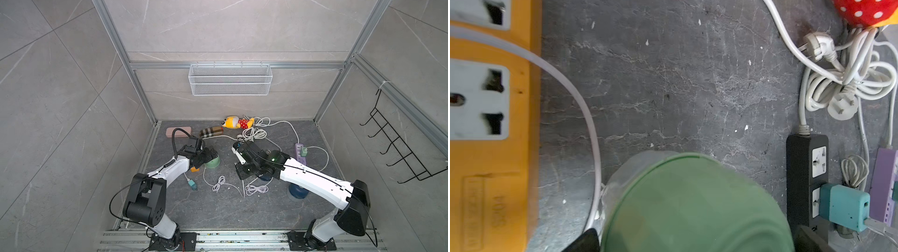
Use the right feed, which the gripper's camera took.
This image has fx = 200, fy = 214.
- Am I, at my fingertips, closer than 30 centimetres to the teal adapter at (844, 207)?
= Yes.
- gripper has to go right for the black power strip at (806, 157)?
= Yes.
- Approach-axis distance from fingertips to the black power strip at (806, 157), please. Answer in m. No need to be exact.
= 0.14
